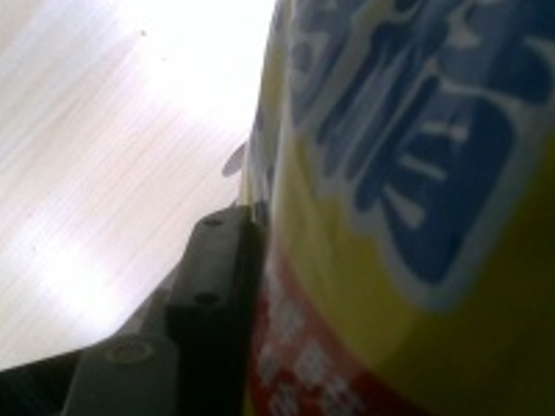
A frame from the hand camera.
From the camera, how far is the point at (x=76, y=137)? A rough figure will do. -> Maybe 279 mm.
What distance separates the point at (x=31, y=295) from the camera? A rough figure will do. -> It's about 336 mm away.
Is it the point at (x=79, y=6) or the point at (x=195, y=81) that's closer to the camera? -> That's the point at (x=79, y=6).
